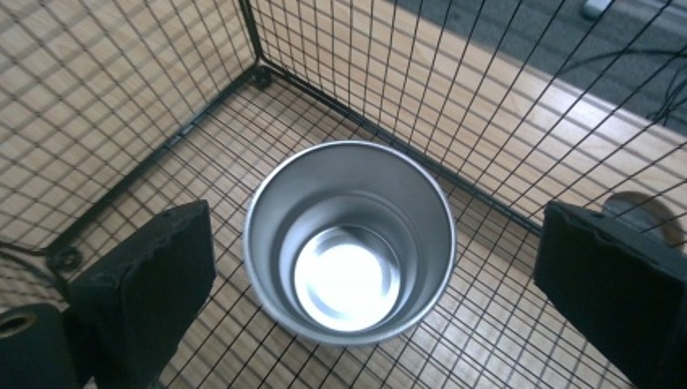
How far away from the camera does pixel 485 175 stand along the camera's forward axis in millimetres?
237

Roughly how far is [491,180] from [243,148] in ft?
0.56

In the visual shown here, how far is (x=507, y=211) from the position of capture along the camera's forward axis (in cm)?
21.9

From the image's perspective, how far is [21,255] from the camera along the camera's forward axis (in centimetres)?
21.8

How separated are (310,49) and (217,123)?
0.10 meters

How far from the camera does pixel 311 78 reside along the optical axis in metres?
0.27

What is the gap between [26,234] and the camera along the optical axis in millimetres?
223

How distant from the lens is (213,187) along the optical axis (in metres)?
0.24

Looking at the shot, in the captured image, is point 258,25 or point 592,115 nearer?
point 592,115

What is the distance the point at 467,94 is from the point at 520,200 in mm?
89

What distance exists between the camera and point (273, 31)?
288 millimetres

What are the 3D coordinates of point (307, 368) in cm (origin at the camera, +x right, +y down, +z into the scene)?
(-1.9, 9.5, 19.0)

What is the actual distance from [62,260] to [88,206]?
0.04 meters

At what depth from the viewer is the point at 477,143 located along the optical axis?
0.23 metres

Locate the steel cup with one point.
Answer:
[352,242]

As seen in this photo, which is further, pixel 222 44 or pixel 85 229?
pixel 222 44

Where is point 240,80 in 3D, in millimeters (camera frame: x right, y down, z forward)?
(-77, -86, 265)

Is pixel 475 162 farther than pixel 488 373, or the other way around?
pixel 475 162
